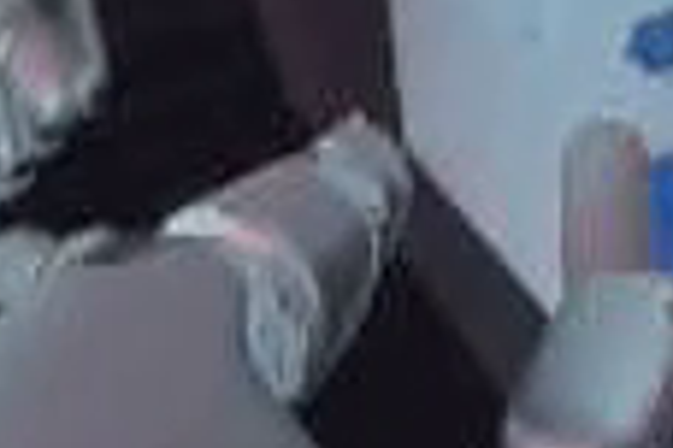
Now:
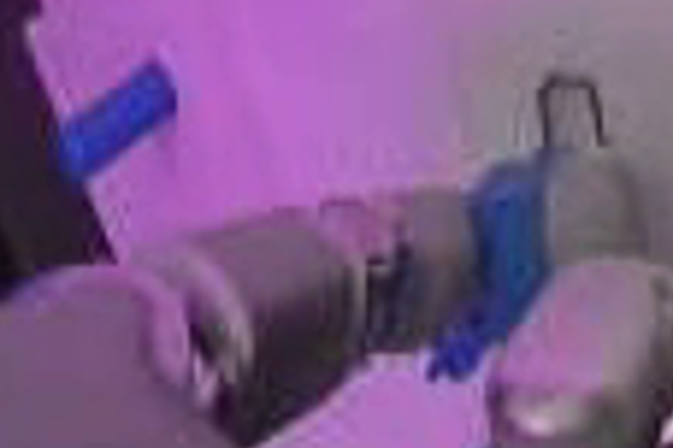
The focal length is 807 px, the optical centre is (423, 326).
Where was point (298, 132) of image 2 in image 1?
out of view
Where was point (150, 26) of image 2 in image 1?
out of view
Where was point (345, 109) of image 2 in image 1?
out of view
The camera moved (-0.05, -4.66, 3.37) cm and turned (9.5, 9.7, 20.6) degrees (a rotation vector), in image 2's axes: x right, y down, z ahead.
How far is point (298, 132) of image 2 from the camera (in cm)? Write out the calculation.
Match in image 1: out of view, so can't triangulate
Depth ~ 21.9 cm
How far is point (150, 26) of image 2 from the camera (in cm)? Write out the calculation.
Match in image 1: out of view, so can't triangulate
Depth ~ 24.7 cm
